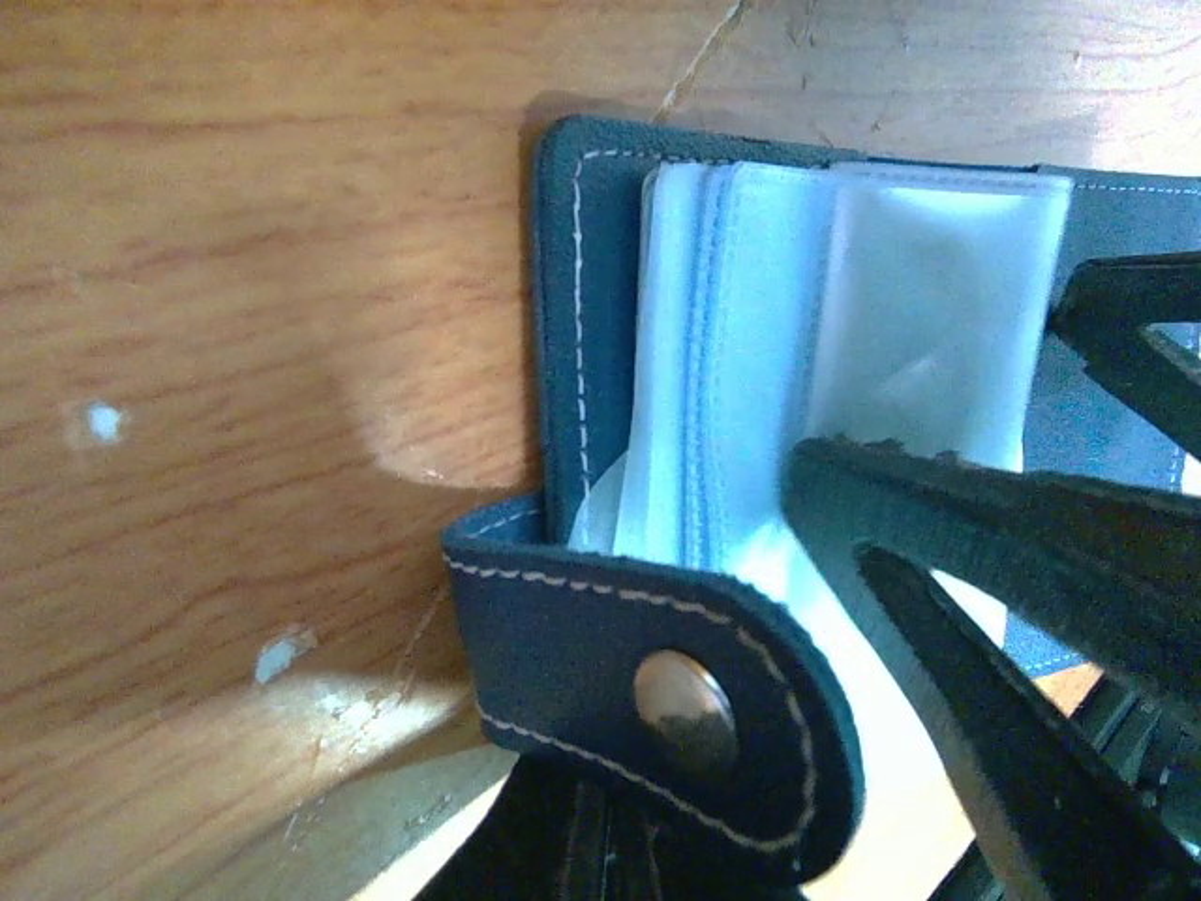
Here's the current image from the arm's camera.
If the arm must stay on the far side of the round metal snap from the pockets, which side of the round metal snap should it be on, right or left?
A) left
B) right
A
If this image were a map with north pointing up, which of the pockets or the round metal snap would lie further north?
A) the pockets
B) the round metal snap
A
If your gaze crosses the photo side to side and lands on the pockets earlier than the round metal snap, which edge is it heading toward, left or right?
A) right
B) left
B
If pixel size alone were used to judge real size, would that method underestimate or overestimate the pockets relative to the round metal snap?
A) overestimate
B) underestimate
B
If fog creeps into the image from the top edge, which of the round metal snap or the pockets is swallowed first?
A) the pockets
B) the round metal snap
A
